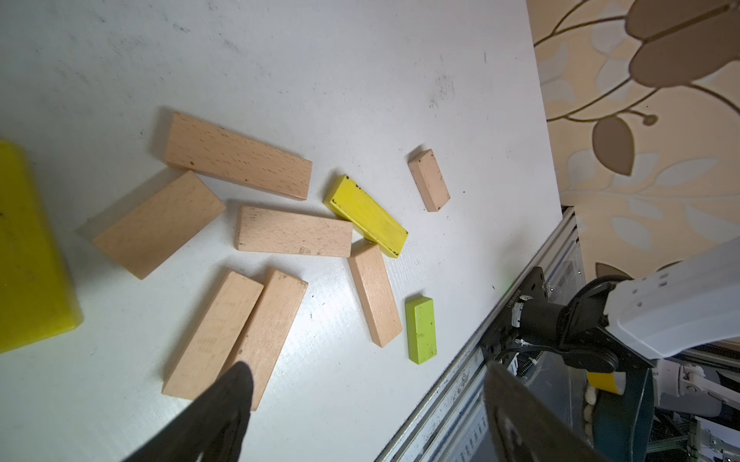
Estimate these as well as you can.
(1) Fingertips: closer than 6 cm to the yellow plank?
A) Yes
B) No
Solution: B
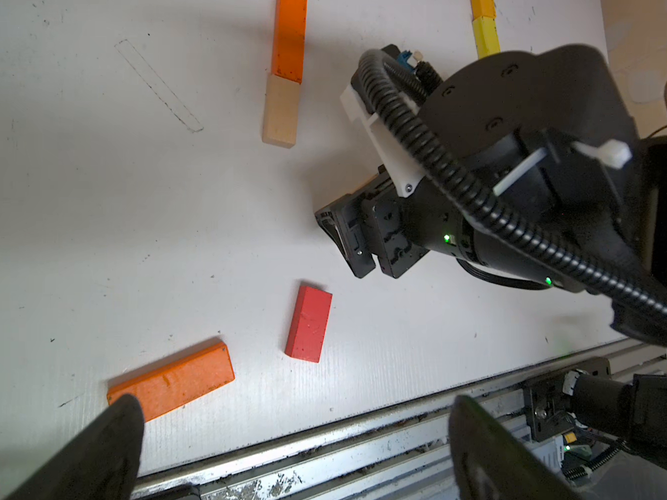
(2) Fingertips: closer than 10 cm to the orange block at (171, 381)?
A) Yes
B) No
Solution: B
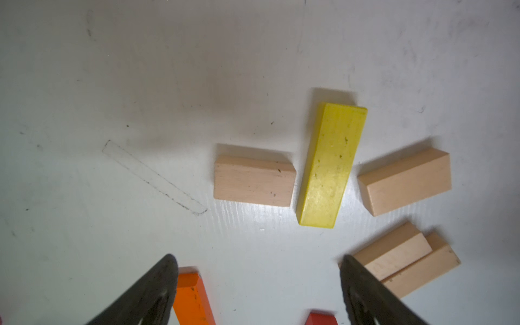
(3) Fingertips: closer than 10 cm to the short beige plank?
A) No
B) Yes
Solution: B
